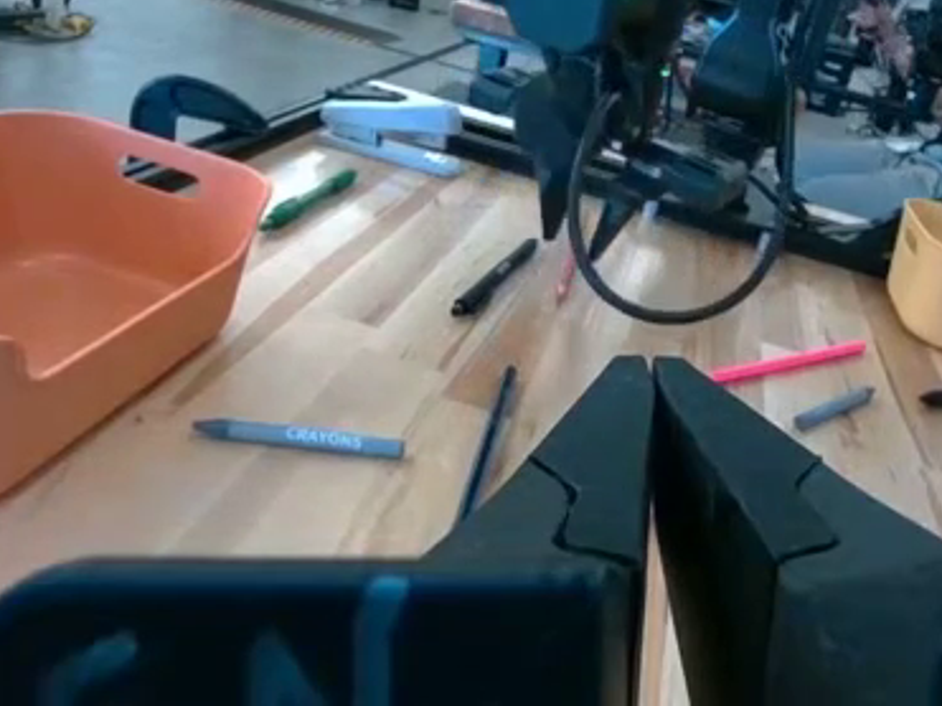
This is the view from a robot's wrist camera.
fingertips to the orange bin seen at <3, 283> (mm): 415
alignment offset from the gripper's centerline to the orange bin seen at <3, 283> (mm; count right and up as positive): -298, -94
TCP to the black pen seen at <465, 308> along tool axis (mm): 362
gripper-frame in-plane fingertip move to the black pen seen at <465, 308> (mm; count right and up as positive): -85, -145
